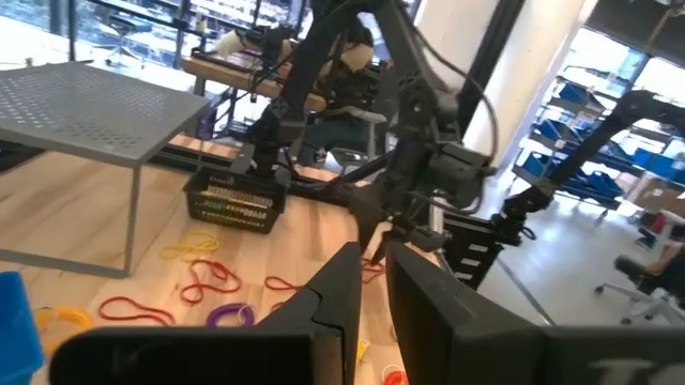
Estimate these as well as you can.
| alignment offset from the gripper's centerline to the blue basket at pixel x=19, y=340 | 25.7cm left; 13.7cm down |
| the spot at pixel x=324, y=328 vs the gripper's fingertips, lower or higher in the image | lower |
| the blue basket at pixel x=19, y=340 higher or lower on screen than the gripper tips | lower |
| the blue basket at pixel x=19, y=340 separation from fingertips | 31.2cm |
